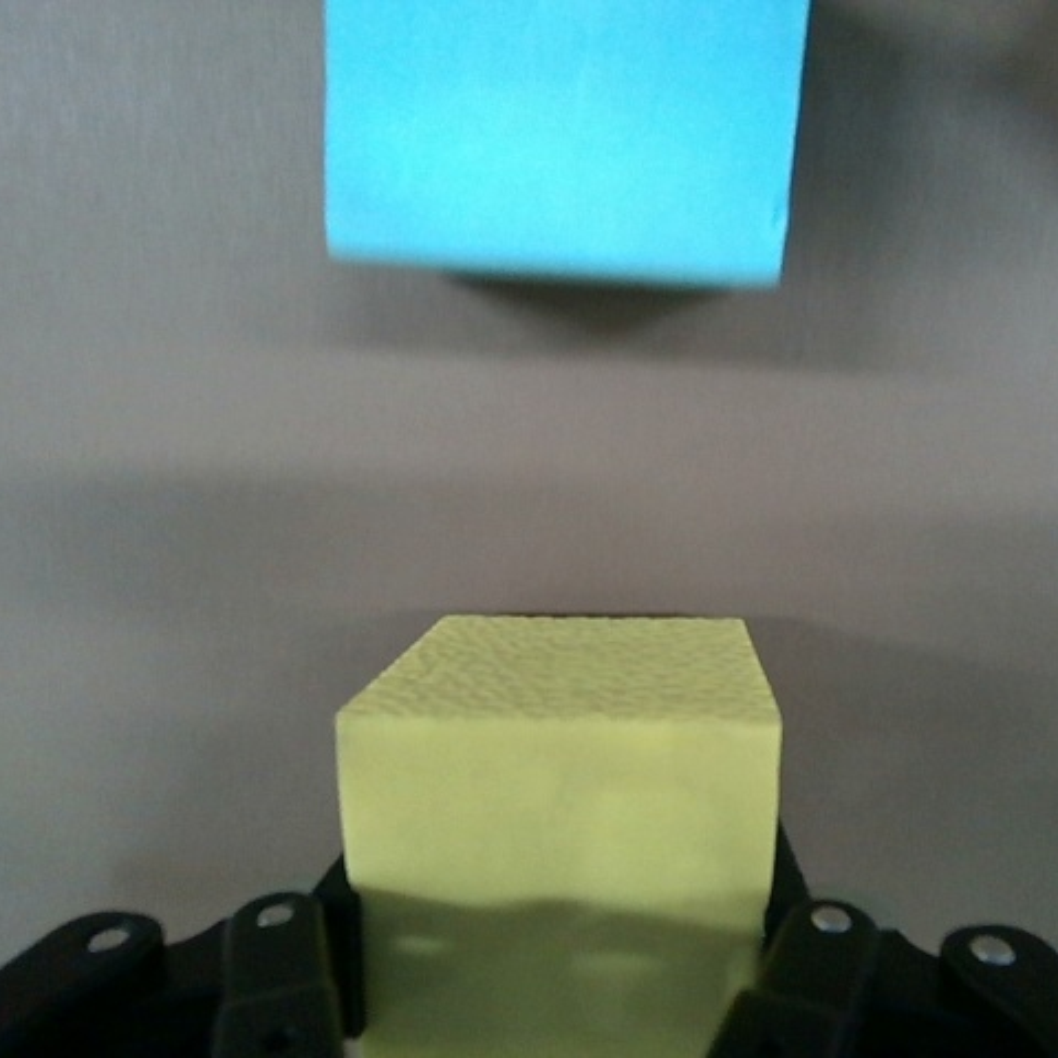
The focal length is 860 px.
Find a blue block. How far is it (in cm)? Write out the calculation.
Position in the image: (516, 137)
Endpoints: (327, 143), (792, 143)
Size in the image = 792 - 327 = 465 px
True size ≈ 6.1 cm
Distance from the camera = focal length · true size / size in the image = 860 · 6.1 / 465 = 11.3 cm
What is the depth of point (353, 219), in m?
0.11
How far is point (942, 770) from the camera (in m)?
0.19
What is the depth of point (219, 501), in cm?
18.3
